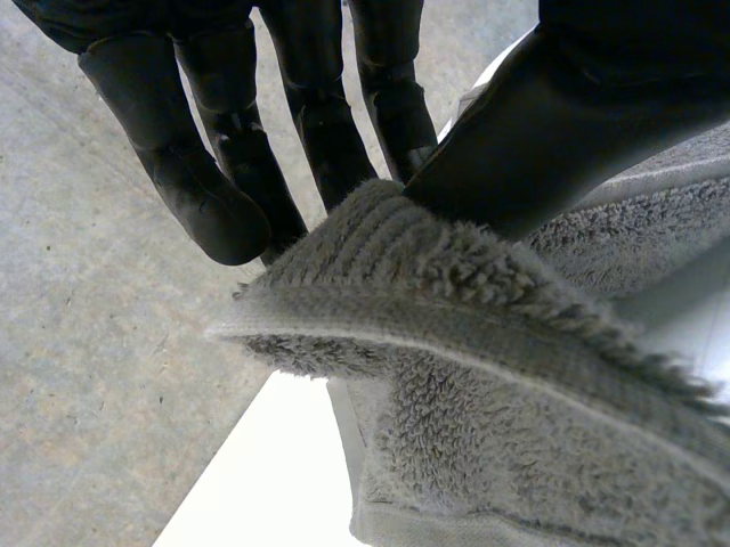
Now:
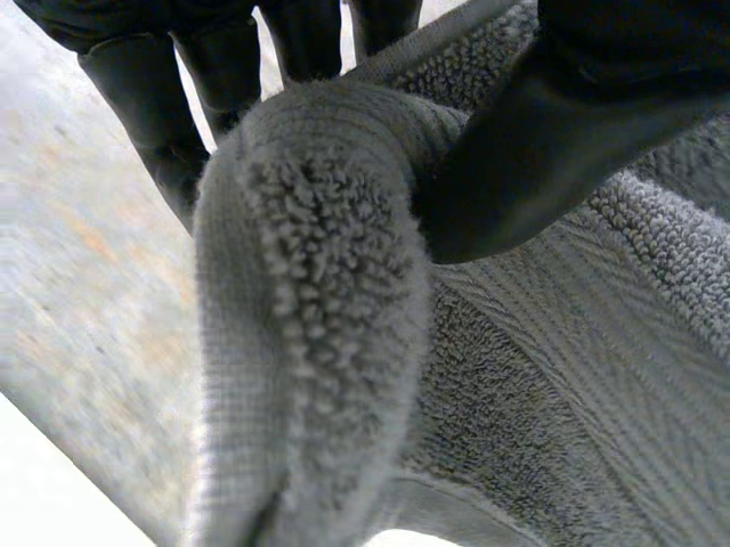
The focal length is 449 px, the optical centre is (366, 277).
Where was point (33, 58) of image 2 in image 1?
out of view
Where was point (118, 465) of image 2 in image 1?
out of view
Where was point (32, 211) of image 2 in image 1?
out of view
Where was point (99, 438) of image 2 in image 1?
out of view
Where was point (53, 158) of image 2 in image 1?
out of view
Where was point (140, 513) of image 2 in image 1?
out of view
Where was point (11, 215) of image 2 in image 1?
out of view
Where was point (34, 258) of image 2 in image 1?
out of view
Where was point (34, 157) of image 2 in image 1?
out of view
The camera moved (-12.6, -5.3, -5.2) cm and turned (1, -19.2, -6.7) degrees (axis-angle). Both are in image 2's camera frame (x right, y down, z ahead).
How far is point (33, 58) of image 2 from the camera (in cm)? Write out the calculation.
Same point in image 1: out of view, so can't triangulate
Depth ≈ 65.5 cm
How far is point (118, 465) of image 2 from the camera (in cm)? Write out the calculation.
Same point in image 1: out of view, so can't triangulate
Depth ≈ 60.9 cm
